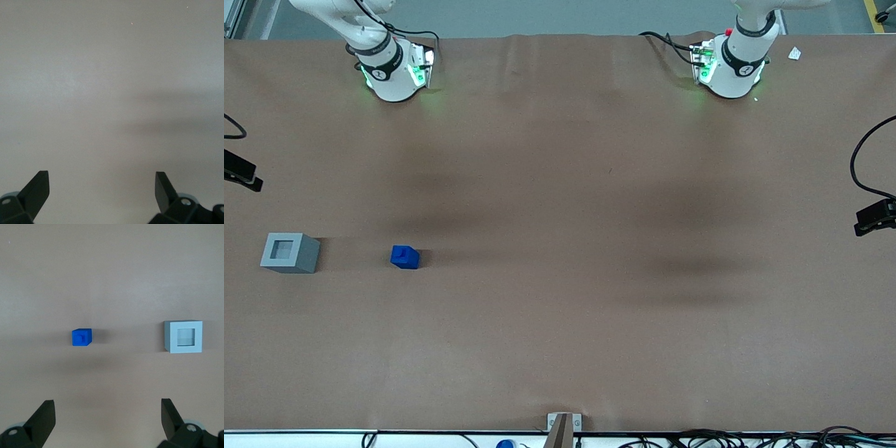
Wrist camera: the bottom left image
How far away from the viewer does the cube located at column 183, row 337 sit (millimetres)?
522 millimeters
How far away from the viewer does the block located at column 81, row 337 sit (millimetres)?
526 millimeters
Find how much the block located at column 81, row 337 is above or below the end effector axis, per the wrist camera. [millimetres]
3 millimeters up
Tell me the horizontal and vertical moves to align the end effector with the cube located at column 183, row 337. [millimetres]
189 millimeters right / 3 millimeters up
Sideways move to line up with the block located at column 81, row 337, please. [millimetres]
107 millimeters left
